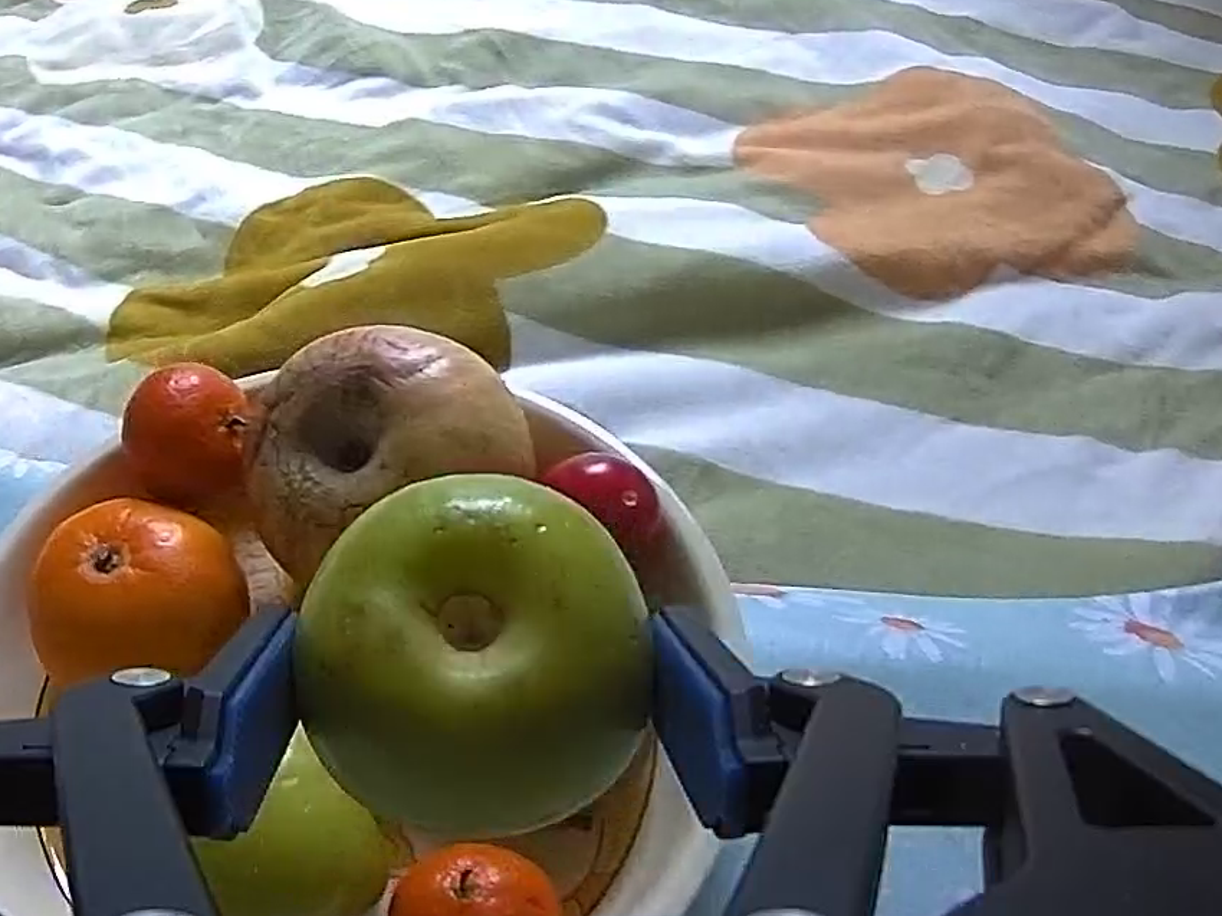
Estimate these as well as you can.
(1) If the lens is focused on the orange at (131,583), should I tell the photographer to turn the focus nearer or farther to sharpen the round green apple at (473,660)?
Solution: Nearer
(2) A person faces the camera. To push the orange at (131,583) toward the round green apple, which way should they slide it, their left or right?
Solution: Left
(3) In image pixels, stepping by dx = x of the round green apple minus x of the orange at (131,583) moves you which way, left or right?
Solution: Right
